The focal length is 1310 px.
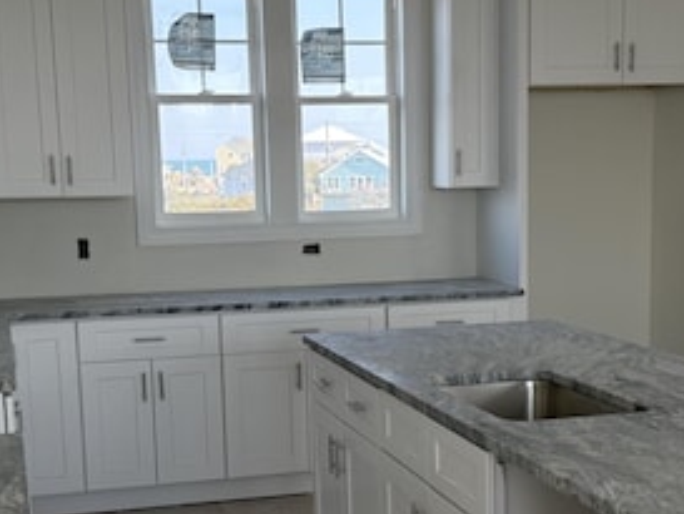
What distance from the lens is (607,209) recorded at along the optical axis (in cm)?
651

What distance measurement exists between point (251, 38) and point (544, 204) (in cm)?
161

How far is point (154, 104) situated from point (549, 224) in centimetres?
198

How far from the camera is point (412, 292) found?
5804mm

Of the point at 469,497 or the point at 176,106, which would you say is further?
the point at 176,106

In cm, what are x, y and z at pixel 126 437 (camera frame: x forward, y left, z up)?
(551, 91, -76)

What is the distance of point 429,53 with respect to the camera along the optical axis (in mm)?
6233

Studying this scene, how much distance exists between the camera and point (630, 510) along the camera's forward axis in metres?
2.12

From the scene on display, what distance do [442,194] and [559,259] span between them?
670 mm

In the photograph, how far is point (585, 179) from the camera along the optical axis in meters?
6.46

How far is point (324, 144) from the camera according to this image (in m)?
6.26

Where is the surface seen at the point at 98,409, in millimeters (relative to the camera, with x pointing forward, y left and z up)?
(5469, 1013, -639)

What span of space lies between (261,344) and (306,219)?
84 cm

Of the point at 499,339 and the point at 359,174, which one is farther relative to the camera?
the point at 359,174

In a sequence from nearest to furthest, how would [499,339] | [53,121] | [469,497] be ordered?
[469,497] < [499,339] < [53,121]

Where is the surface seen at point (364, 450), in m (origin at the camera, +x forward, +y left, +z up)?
(3.72, -0.06, -0.55)

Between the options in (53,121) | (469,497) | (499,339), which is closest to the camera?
(469,497)

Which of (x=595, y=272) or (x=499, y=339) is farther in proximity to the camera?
(x=595, y=272)

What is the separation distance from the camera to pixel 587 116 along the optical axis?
21.1 feet

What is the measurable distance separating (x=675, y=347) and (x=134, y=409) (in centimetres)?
265

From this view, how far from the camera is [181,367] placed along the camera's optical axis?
18.2 ft

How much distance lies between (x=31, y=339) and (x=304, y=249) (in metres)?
1.44

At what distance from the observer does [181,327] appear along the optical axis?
553 cm
